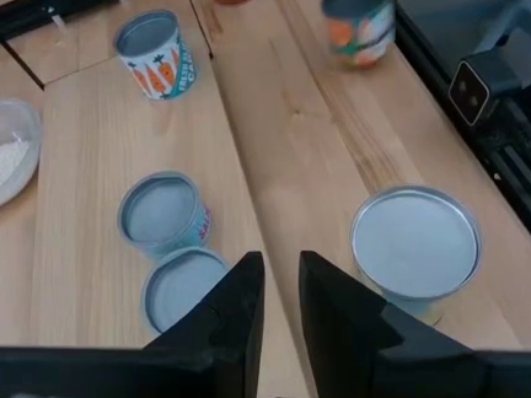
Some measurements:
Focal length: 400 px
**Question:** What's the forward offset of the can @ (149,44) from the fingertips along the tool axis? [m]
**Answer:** Roughly 0.291 metres.

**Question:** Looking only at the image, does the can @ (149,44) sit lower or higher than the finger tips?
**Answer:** Higher.

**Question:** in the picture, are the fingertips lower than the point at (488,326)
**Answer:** No.

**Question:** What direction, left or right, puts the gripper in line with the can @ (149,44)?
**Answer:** Left.

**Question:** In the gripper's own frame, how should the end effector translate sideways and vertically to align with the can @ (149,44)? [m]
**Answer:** Left: 0.096 metres, then up: 0.063 metres.

